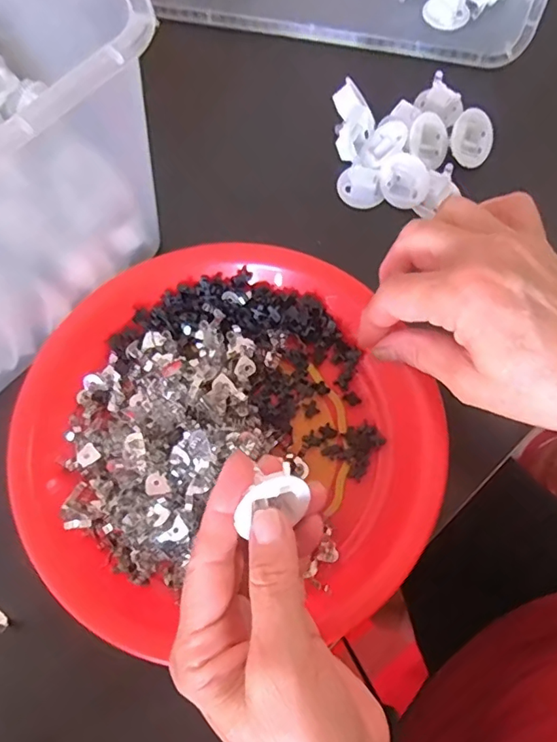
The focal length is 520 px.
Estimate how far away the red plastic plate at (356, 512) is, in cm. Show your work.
Endpoints: (6, 452), (449, 452)
Actual size ≈ 24.9 cm
Size in pixels = 449 - 6 = 443 px
Depth = focal length * actual size / size in pixels = 520 * 24.9 / 443 = 29.2 cm
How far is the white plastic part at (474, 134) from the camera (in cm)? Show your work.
Endpoints: (471, 107), (471, 169)
Actual size ≈ 4.1 cm
Size in pixels = 169 - 107 = 62 px
Depth = focal length * actual size / size in pixels = 520 * 4.1 / 62 = 34.4 cm
